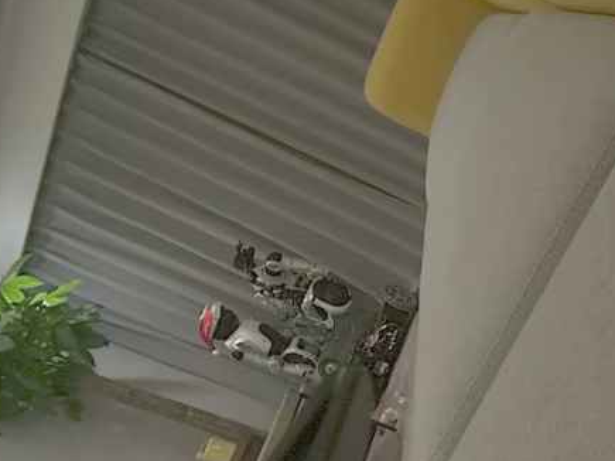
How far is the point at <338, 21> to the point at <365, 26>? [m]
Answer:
0.135 m
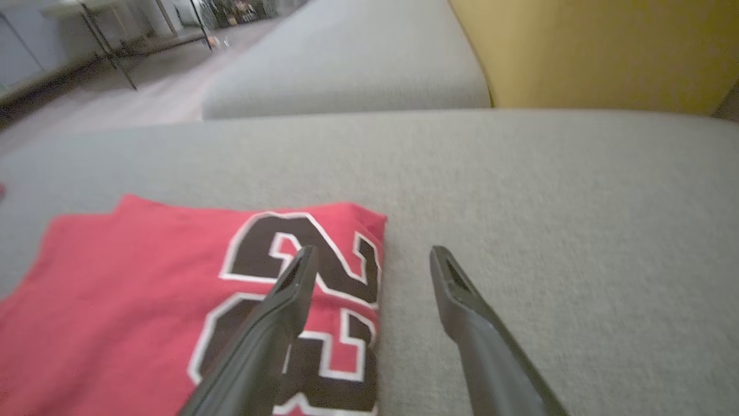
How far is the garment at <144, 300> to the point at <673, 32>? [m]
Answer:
0.590 m
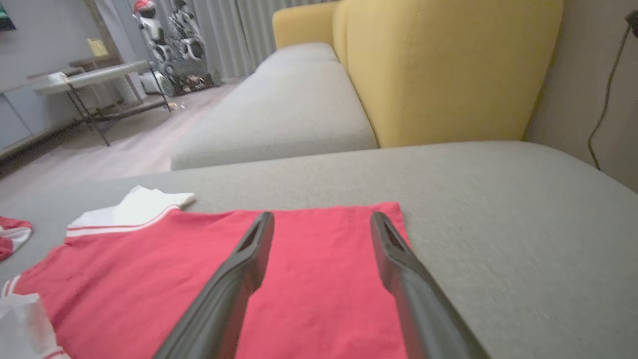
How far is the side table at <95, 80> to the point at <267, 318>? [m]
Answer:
2.209 m
